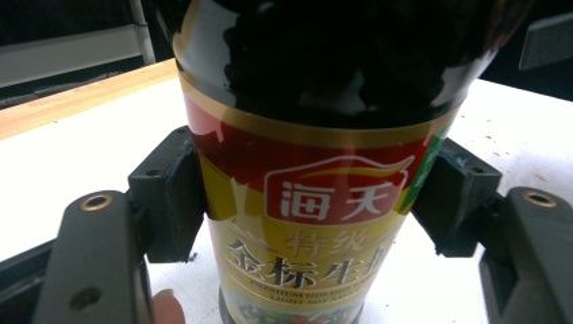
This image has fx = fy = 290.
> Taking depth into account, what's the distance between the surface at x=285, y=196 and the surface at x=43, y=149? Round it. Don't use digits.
Twenty-eight centimetres.
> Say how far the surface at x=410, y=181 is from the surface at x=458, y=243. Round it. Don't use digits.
Three centimetres.
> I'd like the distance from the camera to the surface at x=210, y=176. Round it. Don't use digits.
Seven centimetres.
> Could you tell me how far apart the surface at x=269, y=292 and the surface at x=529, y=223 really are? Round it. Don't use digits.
Seven centimetres.
